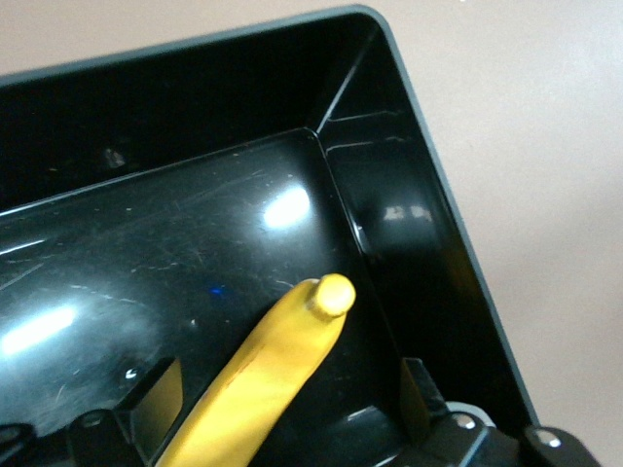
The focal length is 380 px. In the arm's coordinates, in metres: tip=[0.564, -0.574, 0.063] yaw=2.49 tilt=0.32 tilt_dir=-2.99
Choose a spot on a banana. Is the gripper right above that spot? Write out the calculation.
Banana: at (232, 418)
Where the gripper would land: (284, 371)
Gap right in the picture: about -0.024 m
Gap up in the picture: about -0.022 m
Picture right, in the arm's axes = (cos(yaw), sin(yaw)) = (cos(2.49), sin(2.49)) = (-0.795, 0.606)
Picture up, in the arm's axes = (-sin(yaw), cos(yaw)) = (-0.606, -0.795)
Move = gap right * picture right + gap up * picture up = -0.024 * (-0.795, 0.606) + (-0.022) * (-0.606, -0.795) = (0.032, 0.003) m
Goal = tip + move = (0.564, -0.574) + (0.032, 0.003) = (0.596, -0.571) m
Distance to move = sqrt(0.032^2 + 0.003^2) = 0.032 m
Lined up (within 0.02 m)? 0.032 >= 0.02, so no
